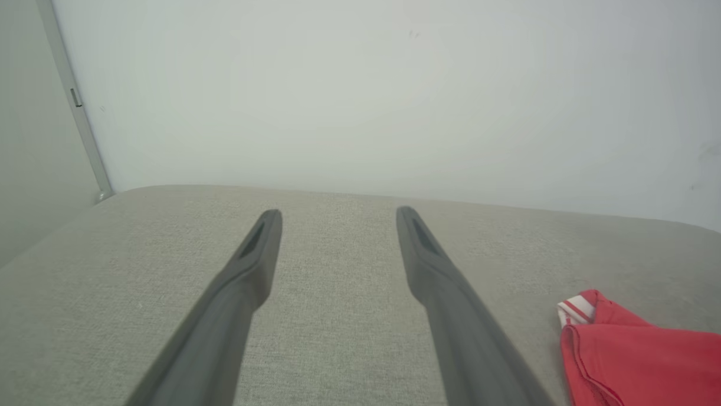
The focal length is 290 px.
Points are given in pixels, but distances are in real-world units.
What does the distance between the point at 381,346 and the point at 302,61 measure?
20.00 inches

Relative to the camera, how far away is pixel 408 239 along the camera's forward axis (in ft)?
0.301

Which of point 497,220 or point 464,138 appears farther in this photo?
point 464,138

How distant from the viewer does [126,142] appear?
62.4 cm

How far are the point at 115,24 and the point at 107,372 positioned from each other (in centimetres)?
61.7

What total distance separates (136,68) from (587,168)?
3.227ft

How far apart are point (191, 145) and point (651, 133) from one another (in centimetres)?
100.8

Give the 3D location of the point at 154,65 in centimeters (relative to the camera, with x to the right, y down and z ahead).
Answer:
(-40.8, -27.1, 54.3)

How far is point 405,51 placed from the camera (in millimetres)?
534

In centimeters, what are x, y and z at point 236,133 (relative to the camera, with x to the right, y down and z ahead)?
(-26.7, -15.0, 61.0)

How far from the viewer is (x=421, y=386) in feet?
0.706

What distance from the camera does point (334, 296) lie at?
27.8 centimetres

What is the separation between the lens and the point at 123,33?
1.680ft

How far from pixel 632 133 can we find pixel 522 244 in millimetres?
483

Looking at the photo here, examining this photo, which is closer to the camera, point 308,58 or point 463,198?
point 308,58

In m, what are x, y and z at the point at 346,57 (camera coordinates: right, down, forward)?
(-0.026, -0.275, 0.539)

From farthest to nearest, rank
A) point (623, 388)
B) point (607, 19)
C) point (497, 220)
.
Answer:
point (607, 19) → point (497, 220) → point (623, 388)

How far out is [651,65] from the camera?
54.9cm

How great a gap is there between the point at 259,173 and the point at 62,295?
434 mm

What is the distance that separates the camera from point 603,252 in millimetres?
385

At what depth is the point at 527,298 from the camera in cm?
29.7

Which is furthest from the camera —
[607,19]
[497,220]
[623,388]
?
[607,19]

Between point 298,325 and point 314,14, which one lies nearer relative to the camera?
point 298,325
